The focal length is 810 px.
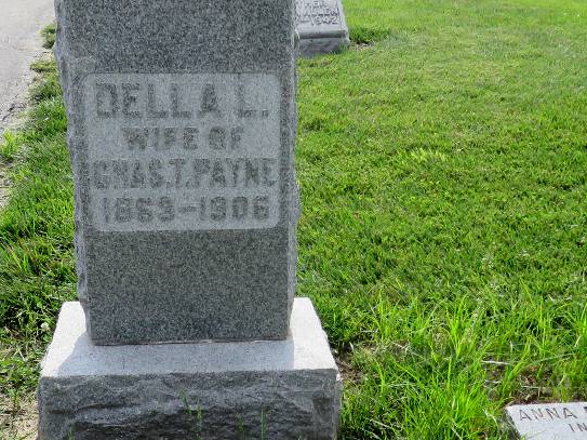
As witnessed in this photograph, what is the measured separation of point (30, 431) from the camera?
8.27ft

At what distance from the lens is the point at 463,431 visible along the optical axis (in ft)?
7.65

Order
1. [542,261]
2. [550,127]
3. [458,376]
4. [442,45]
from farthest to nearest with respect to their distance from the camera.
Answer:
[442,45] → [550,127] → [542,261] → [458,376]

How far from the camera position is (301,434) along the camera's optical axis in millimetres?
2371

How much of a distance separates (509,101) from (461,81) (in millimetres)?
752

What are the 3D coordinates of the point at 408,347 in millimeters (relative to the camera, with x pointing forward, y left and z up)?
(2799, -398, -443)

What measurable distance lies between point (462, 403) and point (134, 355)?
0.98 meters

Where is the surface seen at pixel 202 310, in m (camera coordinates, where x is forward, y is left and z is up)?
(2.45, 0.27, -0.27)

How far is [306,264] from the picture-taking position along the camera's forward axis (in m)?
3.53

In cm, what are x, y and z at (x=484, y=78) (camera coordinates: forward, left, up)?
(683, -163, 121)

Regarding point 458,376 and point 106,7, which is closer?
point 106,7

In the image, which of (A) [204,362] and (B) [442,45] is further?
(B) [442,45]

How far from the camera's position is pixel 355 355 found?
287 centimetres

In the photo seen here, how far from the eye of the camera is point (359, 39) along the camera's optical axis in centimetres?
879

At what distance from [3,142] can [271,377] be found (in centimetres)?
391

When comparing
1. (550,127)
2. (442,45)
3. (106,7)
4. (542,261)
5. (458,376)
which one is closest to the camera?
(106,7)

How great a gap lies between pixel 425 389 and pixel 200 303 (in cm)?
74

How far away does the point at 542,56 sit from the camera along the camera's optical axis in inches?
305

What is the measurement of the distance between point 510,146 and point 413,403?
2837 millimetres

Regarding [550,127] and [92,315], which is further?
[550,127]

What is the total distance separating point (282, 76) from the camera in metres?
2.22

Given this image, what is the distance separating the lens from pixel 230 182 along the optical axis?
233 centimetres

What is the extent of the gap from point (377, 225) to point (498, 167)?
1.11 m
